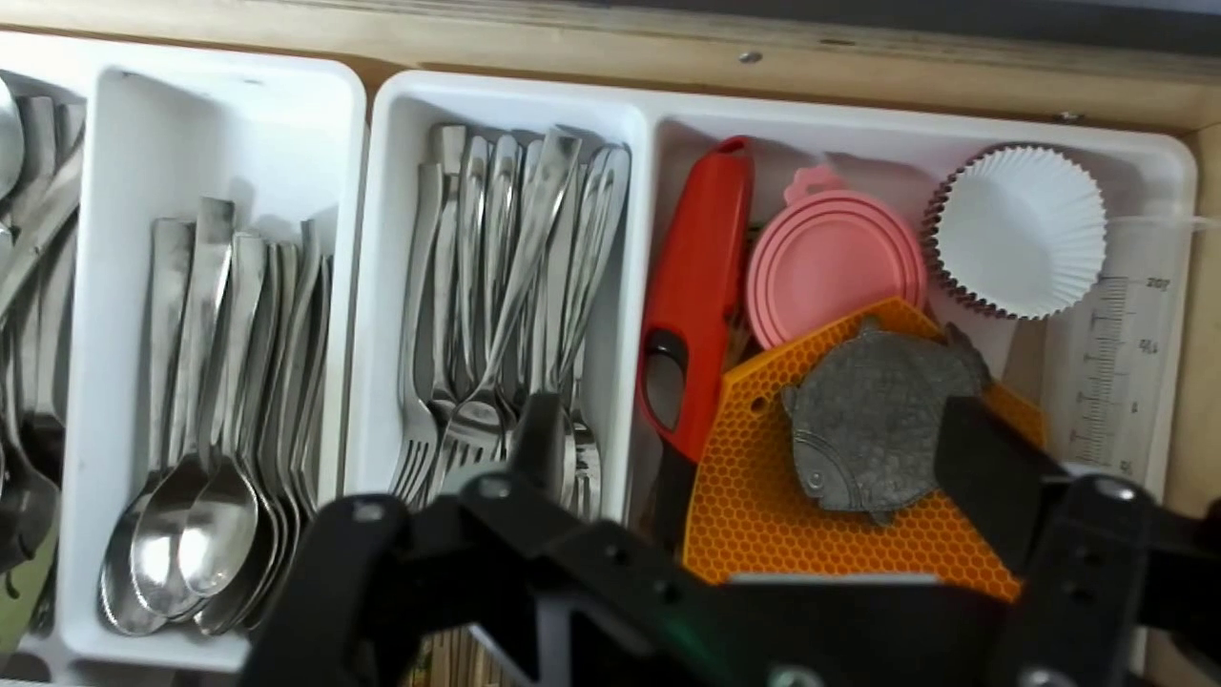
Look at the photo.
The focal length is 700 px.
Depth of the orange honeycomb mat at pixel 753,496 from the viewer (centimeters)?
Approximately 32.6 centimeters.

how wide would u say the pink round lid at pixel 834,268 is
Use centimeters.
Approximately 8.2 centimeters.

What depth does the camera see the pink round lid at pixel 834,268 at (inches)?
Approximately 13.1 inches.

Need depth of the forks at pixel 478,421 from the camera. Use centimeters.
Approximately 33.9 centimeters.

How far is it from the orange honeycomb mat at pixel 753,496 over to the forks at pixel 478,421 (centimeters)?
Approximately 13.5 centimeters.

